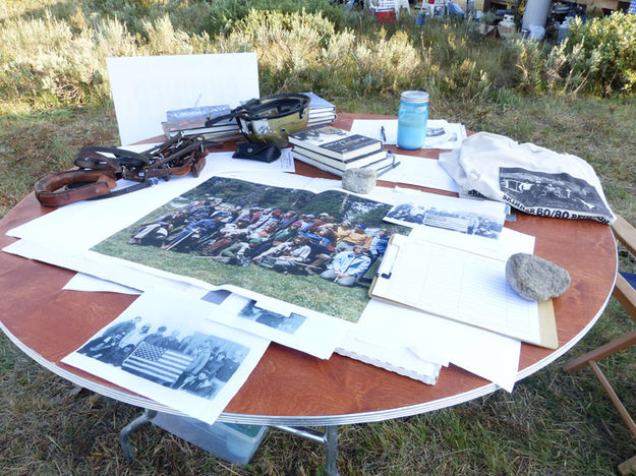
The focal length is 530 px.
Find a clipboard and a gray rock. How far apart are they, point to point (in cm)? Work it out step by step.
Clipboard: at (399, 297), depth ≈ 83.3 cm
Gray rock: at (536, 277), depth ≈ 84.0 cm
Gap across the image ≈ 21.9 cm
Depth gap = 84.0 − 83.3 = 0.7 cm
Straight-line distance = √(gap across the image² + depth gap²) = √(21.9² + 0.7²) = 21.9 cm
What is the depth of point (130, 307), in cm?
83.7
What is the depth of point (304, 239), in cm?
98.6
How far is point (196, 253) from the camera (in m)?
0.950
